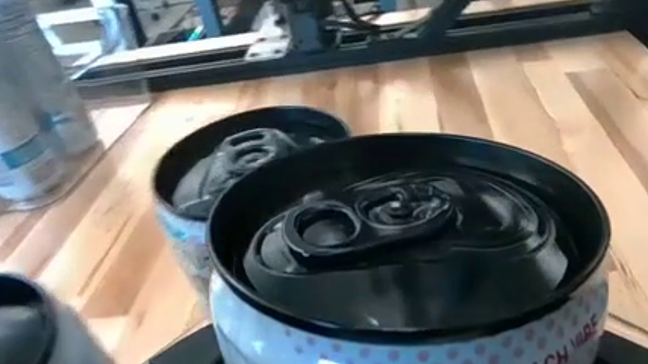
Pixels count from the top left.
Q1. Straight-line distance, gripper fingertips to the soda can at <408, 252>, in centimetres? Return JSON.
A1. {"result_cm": 4.1}

